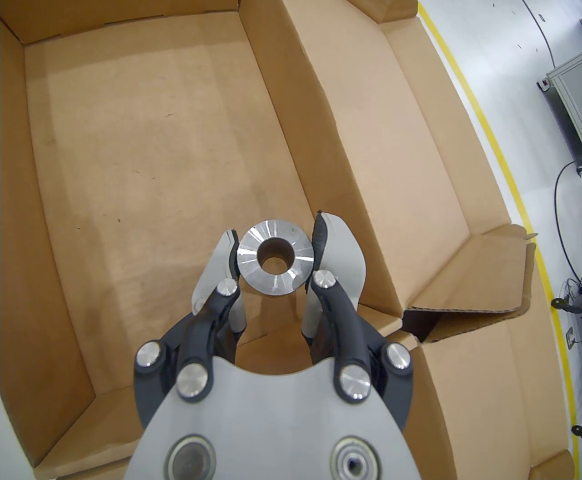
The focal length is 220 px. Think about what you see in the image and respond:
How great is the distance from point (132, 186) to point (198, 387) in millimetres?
169

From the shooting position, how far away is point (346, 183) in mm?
146

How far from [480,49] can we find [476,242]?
7.172 feet

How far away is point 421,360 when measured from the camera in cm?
13.5

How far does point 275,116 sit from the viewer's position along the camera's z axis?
8.01 inches

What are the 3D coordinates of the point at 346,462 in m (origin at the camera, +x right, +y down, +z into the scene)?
(0.014, 0.050, 0.043)

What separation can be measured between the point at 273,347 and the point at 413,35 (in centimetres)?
41.9

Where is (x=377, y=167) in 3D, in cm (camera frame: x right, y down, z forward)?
(6.7, -4.5, 15.2)

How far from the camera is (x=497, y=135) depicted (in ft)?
4.188

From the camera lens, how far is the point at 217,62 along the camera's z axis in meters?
0.198

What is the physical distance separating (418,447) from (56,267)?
1.032 ft

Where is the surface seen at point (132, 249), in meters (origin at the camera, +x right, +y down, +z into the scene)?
(-0.115, 0.014, 0.164)

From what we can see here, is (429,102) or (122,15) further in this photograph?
(429,102)

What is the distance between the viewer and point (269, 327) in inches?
7.01

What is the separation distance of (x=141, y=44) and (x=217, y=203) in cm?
16.3

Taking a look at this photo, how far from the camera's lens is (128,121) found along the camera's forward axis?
17.4 centimetres

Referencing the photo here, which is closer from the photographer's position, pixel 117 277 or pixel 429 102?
pixel 117 277

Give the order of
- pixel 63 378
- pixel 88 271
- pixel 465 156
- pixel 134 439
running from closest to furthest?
pixel 134 439
pixel 63 378
pixel 88 271
pixel 465 156

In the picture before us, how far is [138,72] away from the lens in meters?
0.181

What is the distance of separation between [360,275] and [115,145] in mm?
205

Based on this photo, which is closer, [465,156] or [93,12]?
[93,12]

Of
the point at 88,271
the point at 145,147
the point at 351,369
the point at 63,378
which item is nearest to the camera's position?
the point at 351,369

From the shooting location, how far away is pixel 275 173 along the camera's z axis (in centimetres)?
19.6
